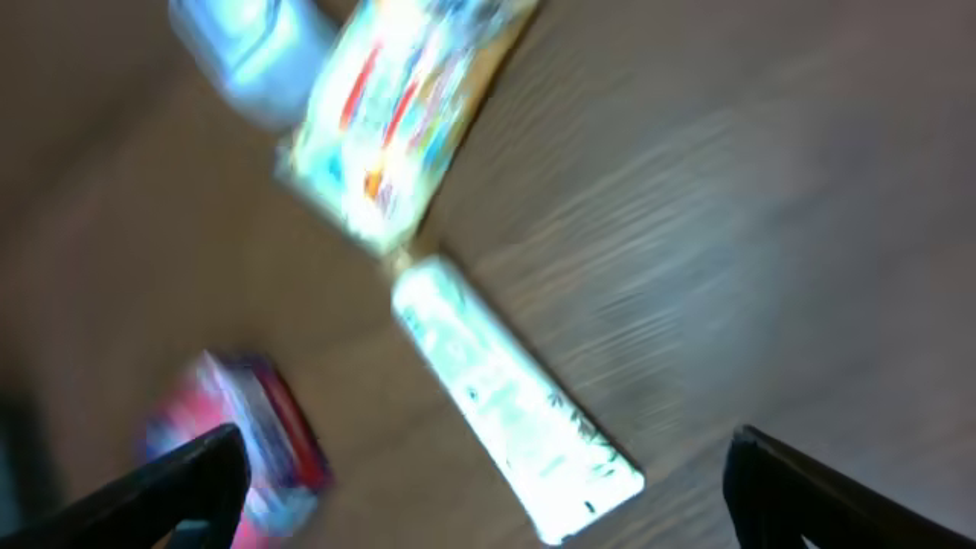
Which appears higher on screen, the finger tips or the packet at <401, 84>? the packet at <401, 84>
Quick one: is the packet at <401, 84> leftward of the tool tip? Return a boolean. true
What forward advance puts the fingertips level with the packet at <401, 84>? 12.2 in
